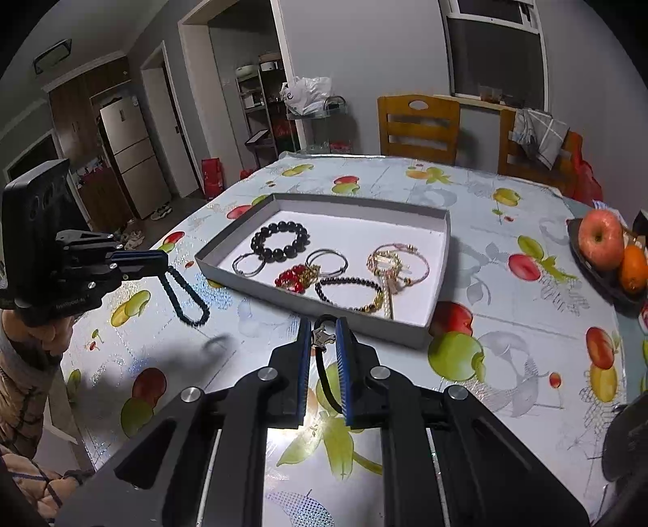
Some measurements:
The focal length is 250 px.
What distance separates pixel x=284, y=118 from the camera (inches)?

Depth: 90.3 inches.

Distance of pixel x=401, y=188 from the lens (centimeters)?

44.4 centimeters.

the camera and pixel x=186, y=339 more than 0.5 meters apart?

No

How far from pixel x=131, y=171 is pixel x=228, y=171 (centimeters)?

That's roughly 154.6 centimeters.

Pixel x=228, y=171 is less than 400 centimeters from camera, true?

Yes

